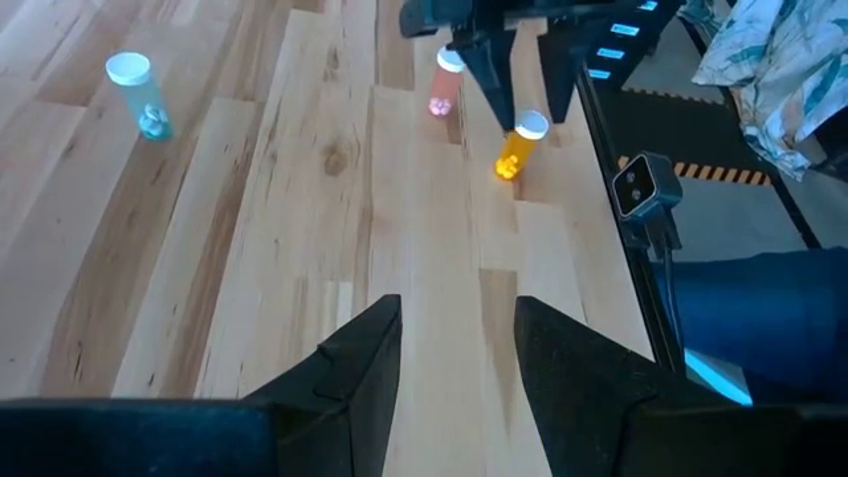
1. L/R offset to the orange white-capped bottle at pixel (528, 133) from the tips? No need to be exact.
Looks like 7cm right.
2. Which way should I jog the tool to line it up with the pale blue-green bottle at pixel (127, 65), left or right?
I'd say left.
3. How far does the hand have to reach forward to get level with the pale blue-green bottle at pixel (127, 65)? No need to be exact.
About 22cm.
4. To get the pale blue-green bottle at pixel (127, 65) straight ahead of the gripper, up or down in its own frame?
Move the gripper up.
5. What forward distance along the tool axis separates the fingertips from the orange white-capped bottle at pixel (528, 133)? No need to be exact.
It's 25cm.
